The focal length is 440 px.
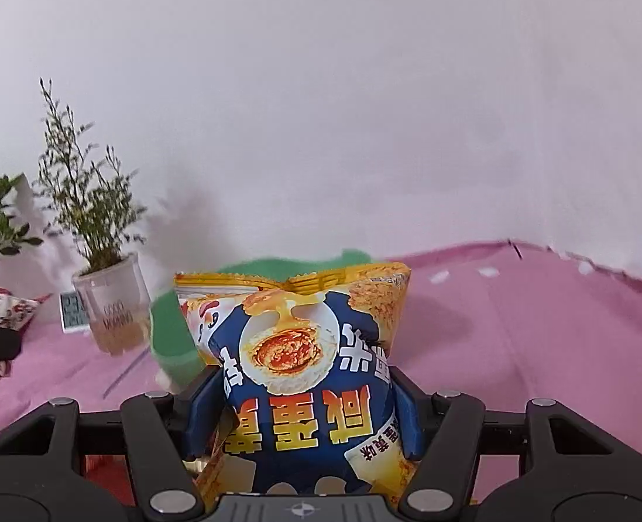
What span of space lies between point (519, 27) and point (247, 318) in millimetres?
613

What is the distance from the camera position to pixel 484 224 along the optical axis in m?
0.612

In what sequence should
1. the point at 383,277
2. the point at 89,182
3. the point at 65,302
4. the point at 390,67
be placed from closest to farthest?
the point at 383,277
the point at 89,182
the point at 390,67
the point at 65,302

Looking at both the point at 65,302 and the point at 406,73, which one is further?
the point at 65,302

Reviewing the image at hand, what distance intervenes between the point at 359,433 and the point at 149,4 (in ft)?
2.235

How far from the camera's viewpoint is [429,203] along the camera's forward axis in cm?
61.3

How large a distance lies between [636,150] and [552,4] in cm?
22.1

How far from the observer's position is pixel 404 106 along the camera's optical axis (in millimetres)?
577

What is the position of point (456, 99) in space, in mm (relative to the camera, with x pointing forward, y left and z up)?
(566, -191, 227)

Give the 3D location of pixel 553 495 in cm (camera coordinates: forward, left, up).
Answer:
(5.3, -3.6, -3.5)

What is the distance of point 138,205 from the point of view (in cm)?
64.3

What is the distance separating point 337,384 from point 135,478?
0.198 feet

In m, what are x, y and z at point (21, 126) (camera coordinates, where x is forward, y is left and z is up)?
(0.613, 0.524, 0.243)

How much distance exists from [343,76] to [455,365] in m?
0.417

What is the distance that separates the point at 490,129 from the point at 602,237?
22.5cm

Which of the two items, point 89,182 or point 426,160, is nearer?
point 89,182

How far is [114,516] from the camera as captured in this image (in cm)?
4.9

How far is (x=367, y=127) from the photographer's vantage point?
590 mm

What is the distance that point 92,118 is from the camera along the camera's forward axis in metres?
0.605

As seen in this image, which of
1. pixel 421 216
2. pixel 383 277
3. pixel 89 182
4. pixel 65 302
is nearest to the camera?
pixel 383 277

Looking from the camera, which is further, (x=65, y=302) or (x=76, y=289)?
(x=65, y=302)

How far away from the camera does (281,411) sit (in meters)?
0.107

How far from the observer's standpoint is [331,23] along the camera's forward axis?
54.9 centimetres
